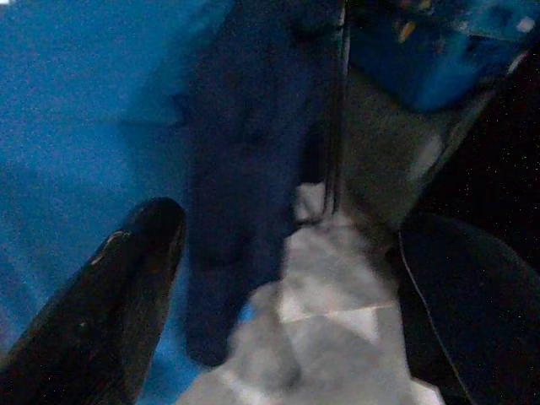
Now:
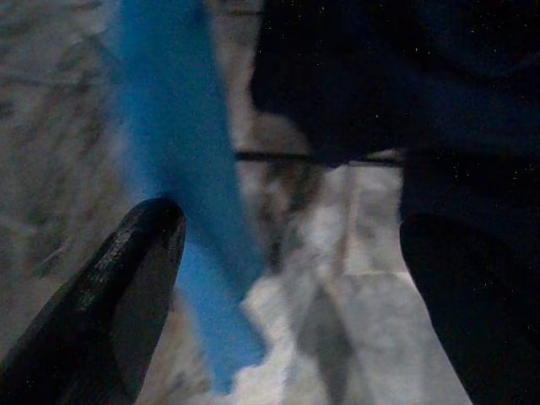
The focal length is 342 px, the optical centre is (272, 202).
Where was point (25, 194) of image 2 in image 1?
out of view
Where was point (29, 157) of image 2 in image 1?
out of view
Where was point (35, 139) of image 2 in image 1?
out of view
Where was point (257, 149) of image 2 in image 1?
hidden
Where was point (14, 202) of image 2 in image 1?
out of view
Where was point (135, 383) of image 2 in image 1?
on the gripper
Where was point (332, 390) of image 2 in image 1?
out of view
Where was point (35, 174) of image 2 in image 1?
out of view
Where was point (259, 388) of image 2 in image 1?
out of view
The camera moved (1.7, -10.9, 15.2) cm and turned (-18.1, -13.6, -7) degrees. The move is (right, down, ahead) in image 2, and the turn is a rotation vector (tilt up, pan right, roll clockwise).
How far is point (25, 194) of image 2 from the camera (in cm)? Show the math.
In image 1: out of view, so can't triangulate
Depth by eye ≈ 80.5 cm
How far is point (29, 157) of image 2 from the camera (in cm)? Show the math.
In image 1: out of view, so can't triangulate
Depth by eye ≈ 83.8 cm
